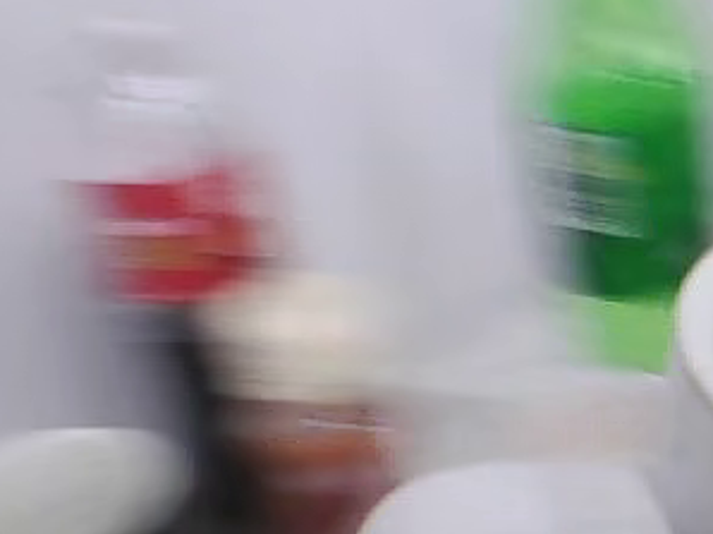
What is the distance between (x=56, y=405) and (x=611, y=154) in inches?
9.95

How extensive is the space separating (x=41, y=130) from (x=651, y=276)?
0.236 meters

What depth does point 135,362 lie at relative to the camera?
49.5cm

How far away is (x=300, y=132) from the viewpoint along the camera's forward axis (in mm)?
501

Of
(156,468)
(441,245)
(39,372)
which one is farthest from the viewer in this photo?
(441,245)

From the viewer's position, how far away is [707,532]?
0.099m

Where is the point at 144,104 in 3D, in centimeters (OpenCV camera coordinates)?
(-7.0, -5.4, 39.2)

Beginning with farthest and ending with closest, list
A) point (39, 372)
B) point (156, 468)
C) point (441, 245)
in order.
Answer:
point (441, 245) > point (39, 372) > point (156, 468)

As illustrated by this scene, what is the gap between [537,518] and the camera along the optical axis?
102 mm

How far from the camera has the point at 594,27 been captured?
379mm

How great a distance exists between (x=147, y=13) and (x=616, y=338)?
0.721 ft

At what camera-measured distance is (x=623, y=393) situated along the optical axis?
355 mm

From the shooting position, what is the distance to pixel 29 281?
47.1 cm

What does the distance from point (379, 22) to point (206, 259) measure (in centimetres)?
16.4

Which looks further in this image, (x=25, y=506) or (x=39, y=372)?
(x=39, y=372)

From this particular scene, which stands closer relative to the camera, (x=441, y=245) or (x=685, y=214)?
(x=685, y=214)

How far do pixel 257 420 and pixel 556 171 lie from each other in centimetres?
13.1

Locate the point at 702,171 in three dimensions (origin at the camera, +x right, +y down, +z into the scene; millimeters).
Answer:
(110, -30, 380)

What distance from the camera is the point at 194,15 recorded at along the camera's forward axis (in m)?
0.474

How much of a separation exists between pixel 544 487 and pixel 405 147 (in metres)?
0.426

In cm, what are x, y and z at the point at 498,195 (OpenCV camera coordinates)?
(6.7, -3.3, 55.5)

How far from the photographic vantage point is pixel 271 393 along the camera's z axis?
39.1 centimetres

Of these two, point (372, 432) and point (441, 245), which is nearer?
point (372, 432)
